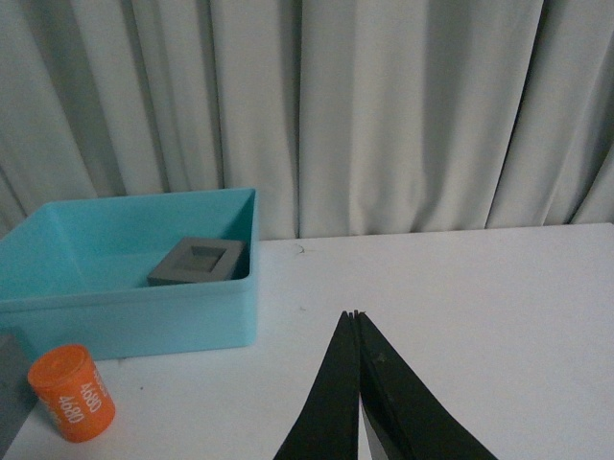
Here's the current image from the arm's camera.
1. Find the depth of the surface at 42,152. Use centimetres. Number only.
53.8
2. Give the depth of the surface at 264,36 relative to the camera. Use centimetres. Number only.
47.3
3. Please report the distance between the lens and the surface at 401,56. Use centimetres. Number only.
50.5
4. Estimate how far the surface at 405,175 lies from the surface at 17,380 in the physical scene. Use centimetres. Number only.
54.6
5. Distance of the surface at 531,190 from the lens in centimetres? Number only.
61.3
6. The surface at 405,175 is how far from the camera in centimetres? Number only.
60.2
